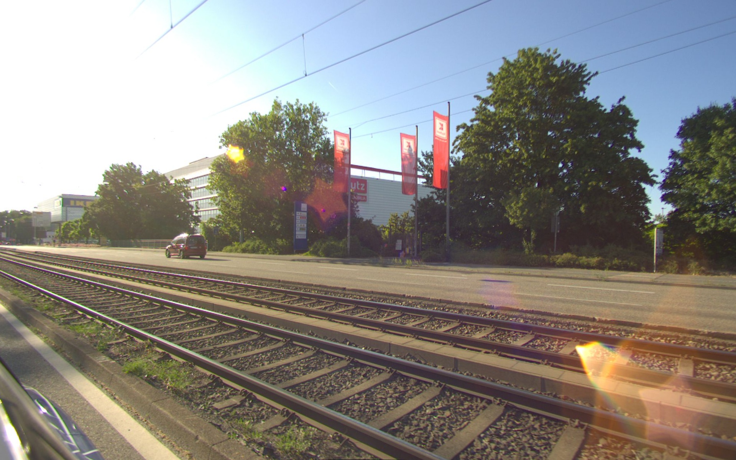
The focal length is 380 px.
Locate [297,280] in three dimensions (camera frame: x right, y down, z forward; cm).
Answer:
(-242, 190, 1437)

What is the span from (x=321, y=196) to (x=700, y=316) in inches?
1259

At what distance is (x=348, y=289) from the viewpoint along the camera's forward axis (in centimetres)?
1186

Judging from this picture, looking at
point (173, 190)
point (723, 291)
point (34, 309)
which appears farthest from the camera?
point (173, 190)

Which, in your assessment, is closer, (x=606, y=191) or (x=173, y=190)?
(x=606, y=191)

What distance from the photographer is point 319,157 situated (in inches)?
1407

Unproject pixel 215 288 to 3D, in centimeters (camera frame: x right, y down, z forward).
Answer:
(-503, 199, 1311)

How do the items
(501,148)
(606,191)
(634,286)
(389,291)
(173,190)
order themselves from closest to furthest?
(389,291), (634,286), (606,191), (501,148), (173,190)

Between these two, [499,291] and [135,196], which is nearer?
[499,291]

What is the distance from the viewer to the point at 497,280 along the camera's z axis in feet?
50.6

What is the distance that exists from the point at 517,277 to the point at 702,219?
32.3 feet

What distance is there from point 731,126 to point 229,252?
1571 inches

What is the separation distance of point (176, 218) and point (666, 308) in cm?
7067

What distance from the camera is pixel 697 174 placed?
778 inches

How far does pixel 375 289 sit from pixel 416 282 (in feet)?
9.73

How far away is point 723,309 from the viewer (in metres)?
8.62

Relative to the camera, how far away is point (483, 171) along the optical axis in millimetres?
25069

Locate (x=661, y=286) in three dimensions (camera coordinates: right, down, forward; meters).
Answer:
(10.65, 2.01, 13.59)

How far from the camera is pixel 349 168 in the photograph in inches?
1174

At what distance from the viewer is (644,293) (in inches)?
450

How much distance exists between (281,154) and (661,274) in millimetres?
28481

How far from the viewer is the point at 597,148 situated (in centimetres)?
2442

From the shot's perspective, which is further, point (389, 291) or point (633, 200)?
point (633, 200)
